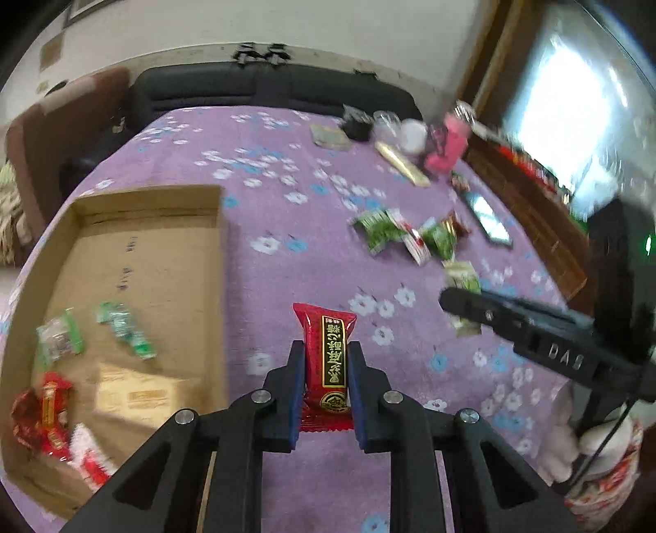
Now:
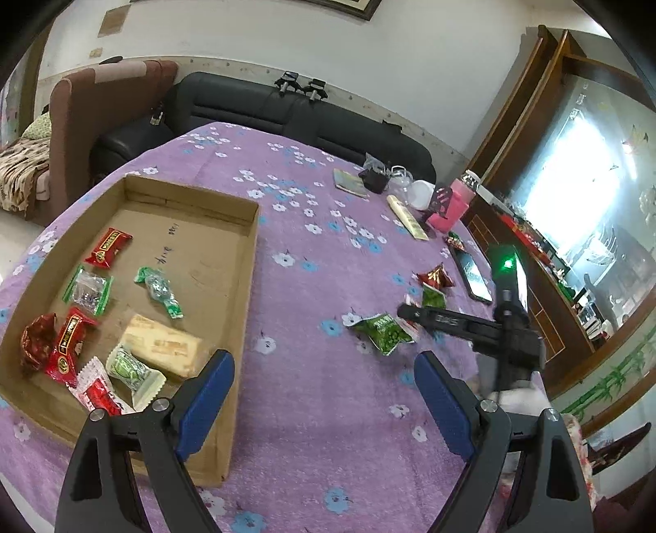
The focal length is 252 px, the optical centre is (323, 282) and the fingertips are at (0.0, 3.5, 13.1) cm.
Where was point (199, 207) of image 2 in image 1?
[156, 209]
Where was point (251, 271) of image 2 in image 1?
[222, 272]
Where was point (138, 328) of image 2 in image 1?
[110, 382]
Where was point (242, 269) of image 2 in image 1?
[213, 272]
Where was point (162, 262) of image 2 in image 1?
[123, 289]
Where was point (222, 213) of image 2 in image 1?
[183, 208]
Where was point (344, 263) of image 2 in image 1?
[339, 232]
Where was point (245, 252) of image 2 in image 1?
[214, 249]
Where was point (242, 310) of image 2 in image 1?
[219, 327]
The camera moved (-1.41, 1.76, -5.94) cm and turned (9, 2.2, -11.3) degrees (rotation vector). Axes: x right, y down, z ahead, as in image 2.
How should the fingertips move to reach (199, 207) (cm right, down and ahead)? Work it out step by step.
Match in image 1: (156, 209)
Lens distortion: too large to triangulate
Estimated depth ≈ 28.6 cm
Right of the camera ≈ -16.1 cm
Down from the camera ≈ -9.7 cm
From the fingertips = (right, down, depth) - fingertips = (-16.1, -9.7, 28.6) - (0.0, 3.5, 13.1) = (-16.1, -13.2, 15.5) cm
Between the fingers? no
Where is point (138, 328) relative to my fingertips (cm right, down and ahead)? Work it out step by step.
Match in image 1: (110, 382)
Lens distortion: too large to triangulate
Estimated depth ≈ 15.8 cm
Right of the camera ≈ -14.7 cm
Down from the camera ≈ 3.6 cm
From the fingertips = (right, down, depth) - fingertips = (-14.7, 3.6, 15.8) - (0.0, 3.5, 13.1) = (-14.7, 0.1, 2.7) cm
Between the fingers? no
